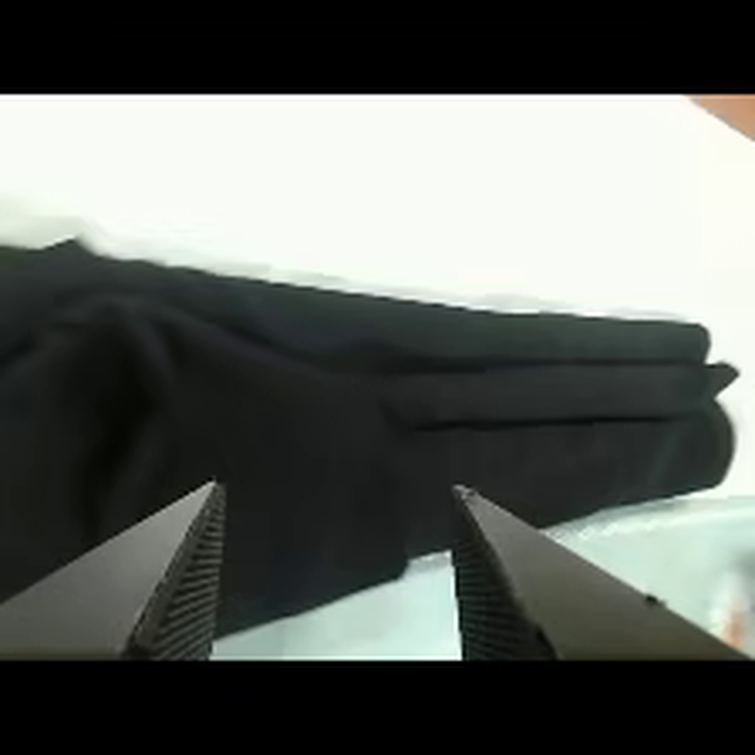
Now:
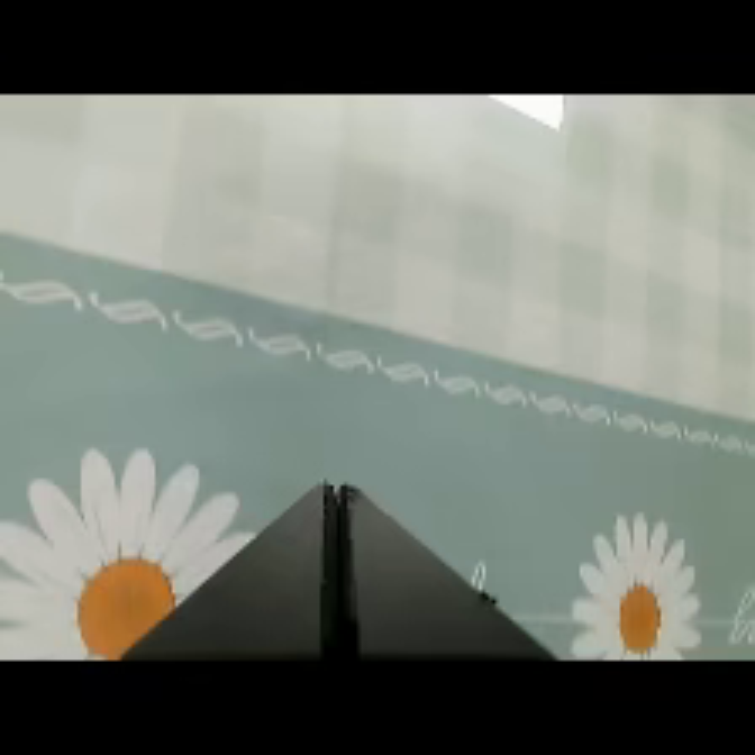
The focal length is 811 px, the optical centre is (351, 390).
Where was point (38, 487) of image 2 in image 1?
out of view
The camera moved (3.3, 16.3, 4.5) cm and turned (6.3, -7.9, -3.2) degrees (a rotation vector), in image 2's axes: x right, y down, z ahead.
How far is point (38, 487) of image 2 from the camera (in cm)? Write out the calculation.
Match in image 1: out of view, so can't triangulate
Depth ≈ 30.2 cm
